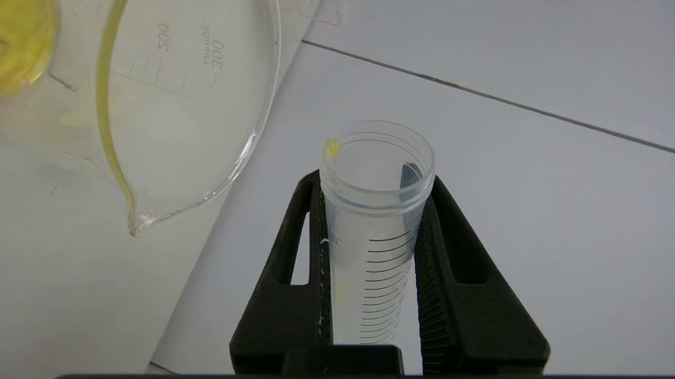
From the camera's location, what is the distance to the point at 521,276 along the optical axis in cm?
35.3

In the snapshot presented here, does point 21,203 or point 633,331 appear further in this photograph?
point 633,331

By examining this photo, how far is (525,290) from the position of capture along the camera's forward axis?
1.146ft

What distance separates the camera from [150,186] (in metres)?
0.243

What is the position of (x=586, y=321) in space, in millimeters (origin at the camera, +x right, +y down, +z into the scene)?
(247, 128, 341)

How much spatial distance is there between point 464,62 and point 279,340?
41.7 cm

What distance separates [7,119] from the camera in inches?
5.67

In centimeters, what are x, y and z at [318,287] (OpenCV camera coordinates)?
(-0.7, 2.9, 10.8)

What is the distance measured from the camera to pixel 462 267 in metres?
0.122

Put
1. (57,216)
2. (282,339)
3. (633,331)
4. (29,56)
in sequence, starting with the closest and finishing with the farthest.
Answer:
1. (282,339)
2. (29,56)
3. (57,216)
4. (633,331)

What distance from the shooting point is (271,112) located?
1.331 ft

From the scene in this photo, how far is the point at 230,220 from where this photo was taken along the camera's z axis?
0.376 m

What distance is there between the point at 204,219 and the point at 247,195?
57 millimetres

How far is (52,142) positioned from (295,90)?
0.921 ft

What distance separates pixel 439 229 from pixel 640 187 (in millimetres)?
382

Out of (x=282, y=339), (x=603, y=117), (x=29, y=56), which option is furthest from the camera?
(x=603, y=117)

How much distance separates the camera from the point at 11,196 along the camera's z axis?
0.513 feet

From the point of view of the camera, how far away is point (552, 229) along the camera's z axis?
14.35 inches

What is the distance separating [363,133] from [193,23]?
0.158 m

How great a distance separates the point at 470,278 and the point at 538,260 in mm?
292

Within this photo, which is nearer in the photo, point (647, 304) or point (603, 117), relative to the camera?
point (647, 304)

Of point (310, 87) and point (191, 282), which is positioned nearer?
point (191, 282)

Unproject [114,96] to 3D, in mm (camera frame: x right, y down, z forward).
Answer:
(-126, -55, 190)
